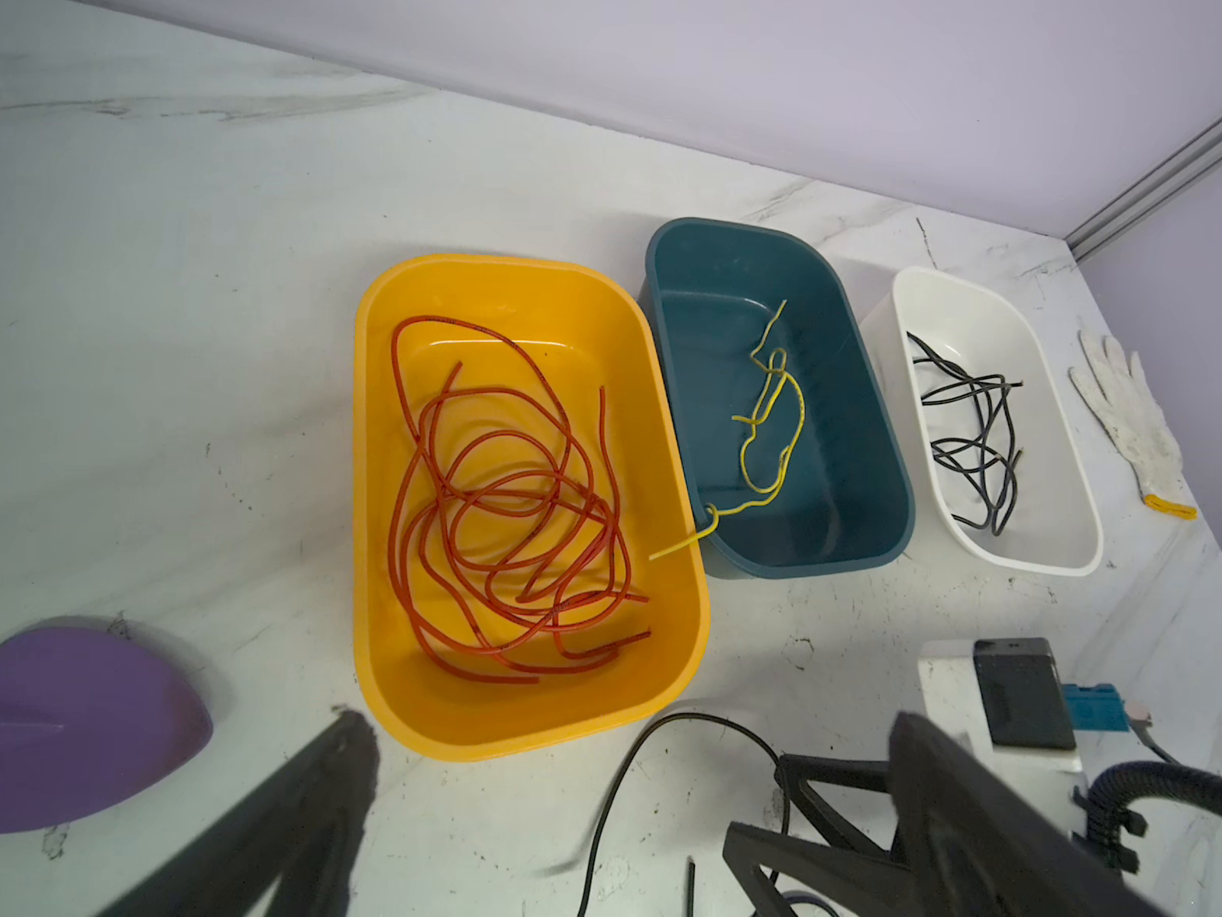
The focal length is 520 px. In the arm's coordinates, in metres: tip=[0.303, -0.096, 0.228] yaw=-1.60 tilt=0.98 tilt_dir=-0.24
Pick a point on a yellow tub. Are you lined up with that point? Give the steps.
Yellow tub: at (474, 719)
Spot straight below the gripper: (527, 744)
Offset right in the picture ≈ -0.021 m
Offset up in the picture ≈ 0.009 m
Picture right, in the arm's axes = (cos(yaw), sin(yaw)) = (cos(-1.60), sin(-1.60)) = (-0.029, -1.000)
Picture up, in the arm's axes = (-sin(yaw), cos(yaw)) = (1.000, -0.029)
Move = offset right × picture right + offset up × picture up = -0.021 × (-0.029, -1.000) + 0.009 × (1.000, -0.029) = (0.010, 0.021) m
New position = tip + move = (0.303, -0.096) + (0.010, 0.021) = (0.313, -0.075) m
Distance to move = √(0.010² + 0.021²) = 0.023 m
Lined up (within 0.02 m)? 0.023 ≥ 0.02, so no
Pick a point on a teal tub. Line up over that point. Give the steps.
Teal tub: at (719, 262)
Spot straight below the gripper: (527, 744)
Offset right in the picture ≈ 0.128 m
Offset up in the picture ≈ 0.323 m
Picture right, in the arm's axes = (cos(yaw), sin(yaw)) = (cos(-1.60), sin(-1.60)) = (-0.029, -1.000)
Picture up, in the arm's axes = (-sin(yaw), cos(yaw)) = (1.000, -0.029)
Move = offset right × picture right + offset up × picture up = 0.128 × (-0.029, -1.000) + 0.323 × (1.000, -0.029) = (0.319, -0.137) m
New position = tip + move = (0.303, -0.096) + (0.319, -0.137) = (0.622, -0.233) m
Distance to move = √(0.319² + (-0.137)²) = 0.347 m
Lined up before moving (within 0.02 m)? 0.347 ≥ 0.02, so no
